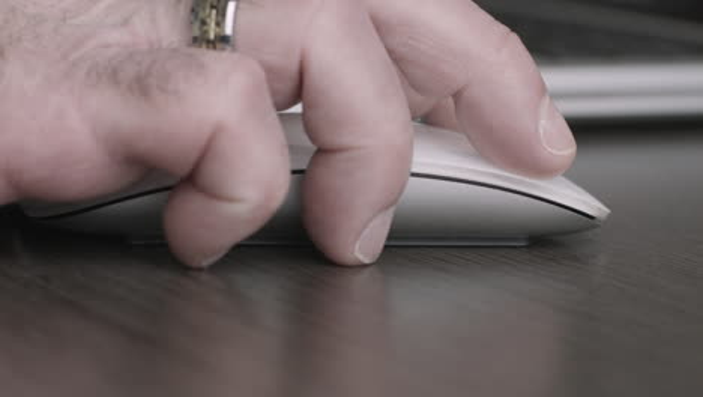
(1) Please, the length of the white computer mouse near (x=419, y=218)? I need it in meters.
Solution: about 0.11 m
